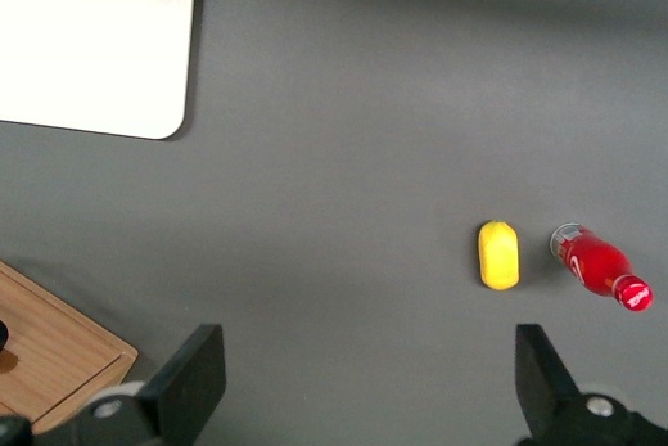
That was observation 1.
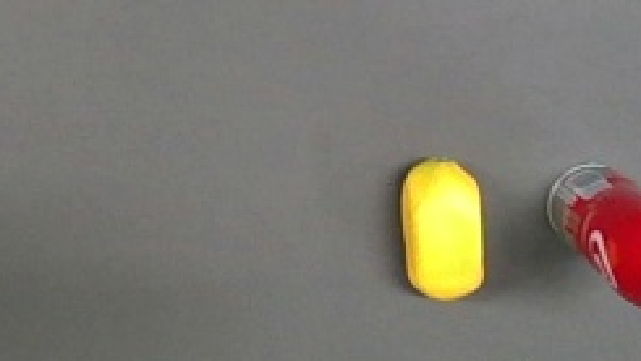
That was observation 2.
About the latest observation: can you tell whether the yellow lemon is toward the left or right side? right
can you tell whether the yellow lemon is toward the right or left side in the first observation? right
